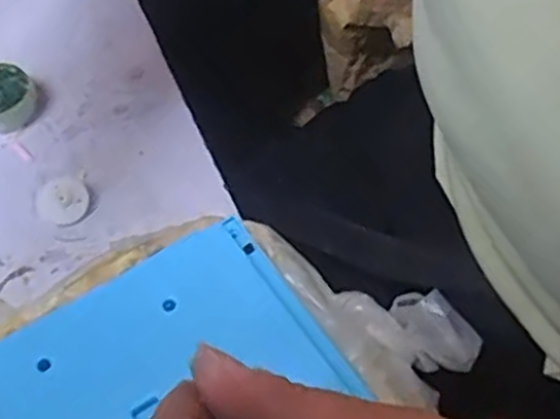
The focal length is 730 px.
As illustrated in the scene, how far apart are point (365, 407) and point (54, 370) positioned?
0.368 ft

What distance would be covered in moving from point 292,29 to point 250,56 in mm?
81

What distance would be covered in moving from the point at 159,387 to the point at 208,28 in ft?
3.032

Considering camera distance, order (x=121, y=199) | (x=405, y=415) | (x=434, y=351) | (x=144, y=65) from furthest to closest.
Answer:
(x=144, y=65) > (x=121, y=199) > (x=434, y=351) > (x=405, y=415)

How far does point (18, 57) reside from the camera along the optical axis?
38.4 cm

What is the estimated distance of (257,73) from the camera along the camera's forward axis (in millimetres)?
1155

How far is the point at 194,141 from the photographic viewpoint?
35.9 centimetres

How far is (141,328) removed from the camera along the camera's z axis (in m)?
0.245

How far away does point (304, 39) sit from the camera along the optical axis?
116.8 centimetres

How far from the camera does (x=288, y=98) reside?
3.888ft

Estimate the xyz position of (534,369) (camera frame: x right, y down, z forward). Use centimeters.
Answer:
(11.2, 7.1, 33.0)

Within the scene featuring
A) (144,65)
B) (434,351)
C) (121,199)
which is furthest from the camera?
(144,65)

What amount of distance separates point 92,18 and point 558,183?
27.6cm

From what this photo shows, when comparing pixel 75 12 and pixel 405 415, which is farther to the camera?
pixel 75 12

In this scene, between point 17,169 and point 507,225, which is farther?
point 17,169

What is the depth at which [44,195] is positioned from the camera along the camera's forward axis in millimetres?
336

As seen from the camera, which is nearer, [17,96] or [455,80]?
[455,80]

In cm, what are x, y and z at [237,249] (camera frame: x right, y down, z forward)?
(-1.6, 1.5, 27.2)

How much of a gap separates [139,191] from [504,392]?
190 mm

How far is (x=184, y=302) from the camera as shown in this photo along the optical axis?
9.84 inches

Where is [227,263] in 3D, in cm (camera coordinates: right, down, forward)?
(-1.9, 1.9, 26.5)

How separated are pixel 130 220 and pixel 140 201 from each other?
12 millimetres

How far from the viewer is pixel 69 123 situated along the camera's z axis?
0.363 m
